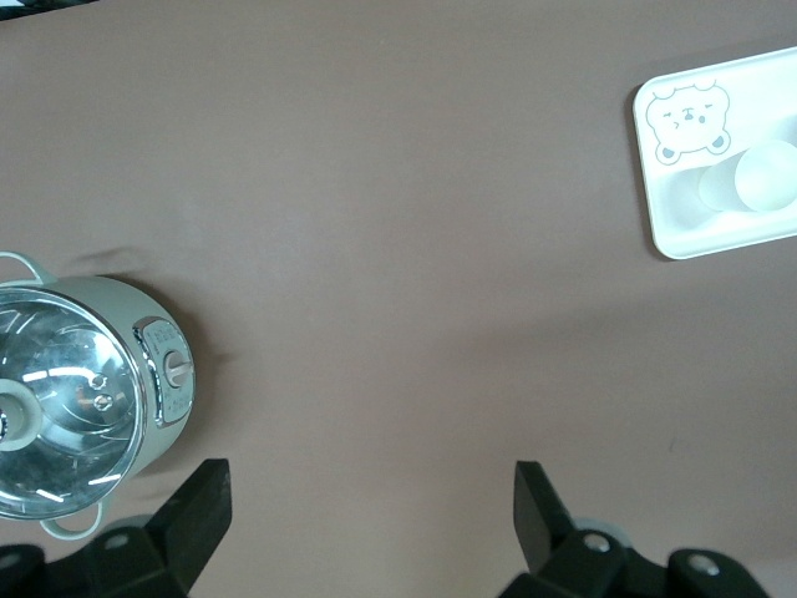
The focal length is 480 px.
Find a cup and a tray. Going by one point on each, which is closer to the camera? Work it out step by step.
Cup: pixel (760, 181), depth: about 50.8 cm
Tray: pixel (679, 224), depth: about 59.7 cm
Comparison: 50.8 < 59.7
Answer: cup
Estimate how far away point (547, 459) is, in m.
0.630
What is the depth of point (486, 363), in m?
0.617
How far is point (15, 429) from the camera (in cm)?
44.4
